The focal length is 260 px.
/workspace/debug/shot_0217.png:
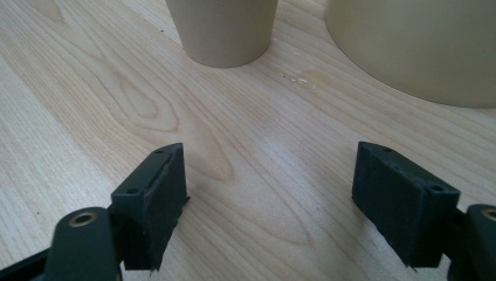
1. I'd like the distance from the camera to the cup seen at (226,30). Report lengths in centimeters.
11.9 cm.
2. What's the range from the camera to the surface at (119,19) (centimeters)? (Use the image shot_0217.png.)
16.3 cm.
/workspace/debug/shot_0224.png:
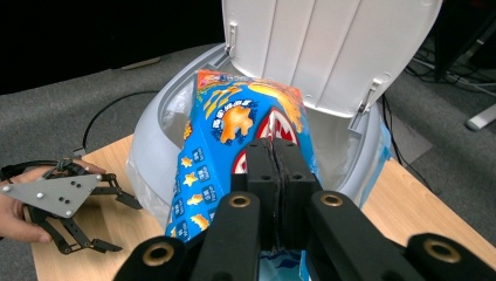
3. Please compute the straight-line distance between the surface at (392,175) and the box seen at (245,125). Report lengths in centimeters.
43.5 cm.
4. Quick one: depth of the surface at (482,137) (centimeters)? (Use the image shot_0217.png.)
11.8 cm.
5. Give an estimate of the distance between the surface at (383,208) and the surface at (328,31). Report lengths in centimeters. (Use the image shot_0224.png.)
35.1 cm.
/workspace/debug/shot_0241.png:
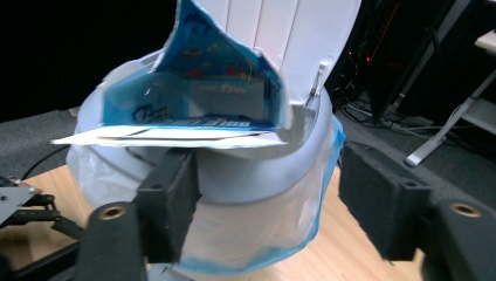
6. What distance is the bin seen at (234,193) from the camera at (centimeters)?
15.0 cm.
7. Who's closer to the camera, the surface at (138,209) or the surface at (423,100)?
The surface at (138,209).
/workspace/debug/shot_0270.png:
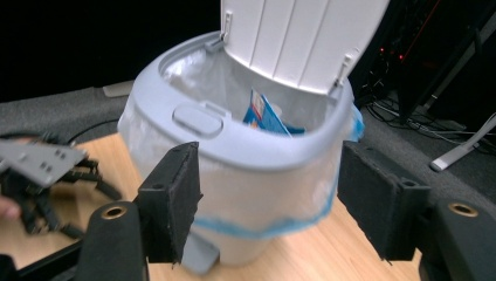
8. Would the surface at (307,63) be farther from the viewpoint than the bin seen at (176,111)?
Yes.
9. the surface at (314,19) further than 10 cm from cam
Yes.
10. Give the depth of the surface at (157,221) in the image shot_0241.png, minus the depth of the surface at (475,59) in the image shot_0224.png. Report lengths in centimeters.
-163.0 cm.
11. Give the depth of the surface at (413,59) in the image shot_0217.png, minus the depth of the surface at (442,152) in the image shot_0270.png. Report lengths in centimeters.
-153.0 cm.
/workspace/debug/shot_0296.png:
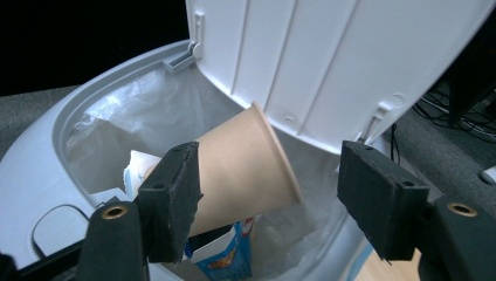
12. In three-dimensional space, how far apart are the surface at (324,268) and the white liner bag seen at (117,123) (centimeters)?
15.6 cm.
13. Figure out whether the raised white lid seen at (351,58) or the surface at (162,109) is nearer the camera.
The raised white lid seen at (351,58).
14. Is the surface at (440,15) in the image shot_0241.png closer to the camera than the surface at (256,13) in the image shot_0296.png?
No.
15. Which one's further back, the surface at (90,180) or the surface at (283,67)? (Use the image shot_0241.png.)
The surface at (283,67).
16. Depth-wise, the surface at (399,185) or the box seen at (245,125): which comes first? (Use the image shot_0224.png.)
The box seen at (245,125).
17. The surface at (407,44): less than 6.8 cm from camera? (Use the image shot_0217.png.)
No.
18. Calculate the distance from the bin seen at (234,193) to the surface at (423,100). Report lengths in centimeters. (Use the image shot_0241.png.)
221.4 cm.
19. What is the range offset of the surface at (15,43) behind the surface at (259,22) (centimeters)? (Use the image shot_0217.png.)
2.8 cm.
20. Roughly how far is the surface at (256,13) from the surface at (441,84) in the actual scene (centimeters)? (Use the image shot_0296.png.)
213.8 cm.
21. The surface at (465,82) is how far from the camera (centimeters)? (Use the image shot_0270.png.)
170.0 cm.
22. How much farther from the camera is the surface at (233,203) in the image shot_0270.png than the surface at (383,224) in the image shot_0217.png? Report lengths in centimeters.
13.9 cm.
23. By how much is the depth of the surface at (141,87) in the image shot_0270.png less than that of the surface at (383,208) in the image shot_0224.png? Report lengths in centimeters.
22.0 cm.
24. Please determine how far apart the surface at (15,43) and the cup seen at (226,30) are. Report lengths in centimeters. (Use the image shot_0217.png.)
13.4 cm.
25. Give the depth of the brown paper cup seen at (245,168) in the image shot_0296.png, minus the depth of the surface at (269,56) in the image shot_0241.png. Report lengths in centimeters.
-13.2 cm.
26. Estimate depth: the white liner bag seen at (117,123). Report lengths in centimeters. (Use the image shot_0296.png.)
17.7 cm.
